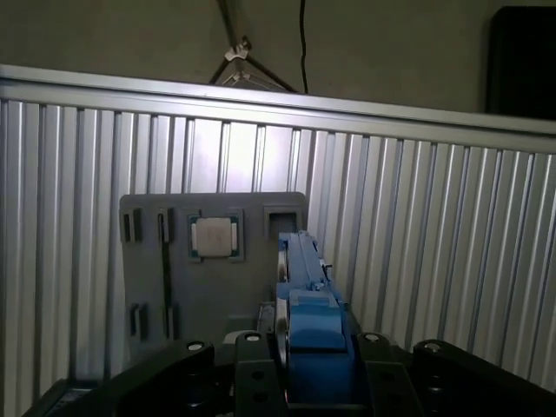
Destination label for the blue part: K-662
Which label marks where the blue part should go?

K-662

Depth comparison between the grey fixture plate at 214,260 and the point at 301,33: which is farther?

point at 301,33

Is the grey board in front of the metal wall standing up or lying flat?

The grey board is standing upright.

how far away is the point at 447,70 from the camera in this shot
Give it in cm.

116.3

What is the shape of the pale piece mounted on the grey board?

Roughly square

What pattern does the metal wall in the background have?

It has a pattern of upright ridges and grooves.

